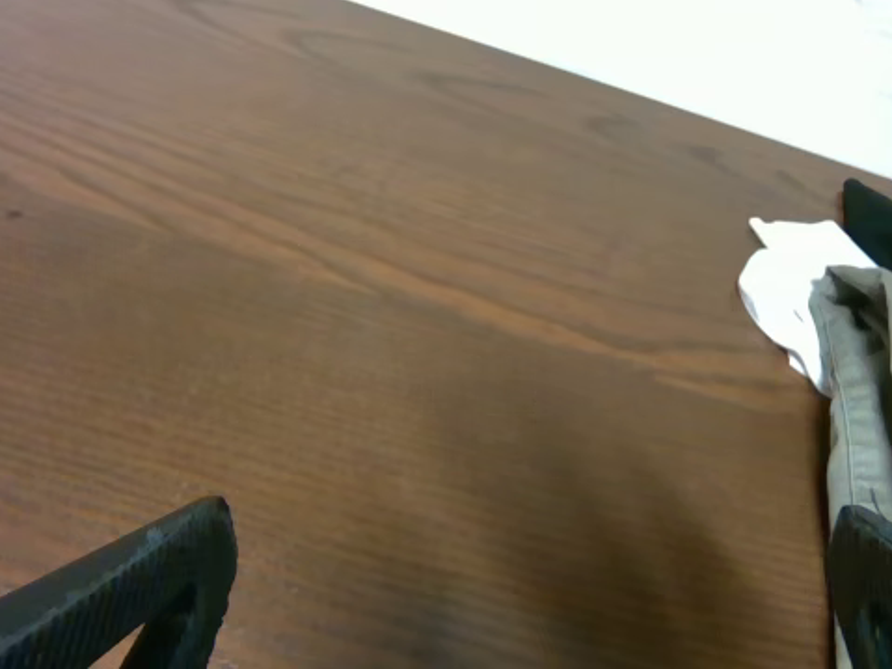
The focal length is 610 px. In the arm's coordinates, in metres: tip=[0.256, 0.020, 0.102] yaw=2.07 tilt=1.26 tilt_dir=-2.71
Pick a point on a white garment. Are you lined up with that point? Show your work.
White garment: at (807, 246)
Where the gripper would land if it went straight down: below the picture
Offset right in the picture ≈ 0.209 m
Offset up in the picture ≈ 0.293 m
Picture right, in the arm's axes = (cos(yaw), sin(yaw)) = (cos(2.07), sin(2.07)) = (-0.479, 0.878)
Picture up, in the arm's axes = (-sin(yaw), cos(yaw)) = (-0.878, -0.479)
Move = offset right · picture right + offset up · picture up = 0.209 · (-0.479, 0.878) + 0.293 · (-0.878, -0.479) = (-0.357, 0.043) m
Goal = tip + move = (0.256, 0.020) + (-0.357, 0.043) = (-0.101, 0.063) m
Distance to move = √((-0.357)² + 0.043²) = 0.360 m
Lined up (within 0.02 m)? 0.360 ≥ 0.02, so no
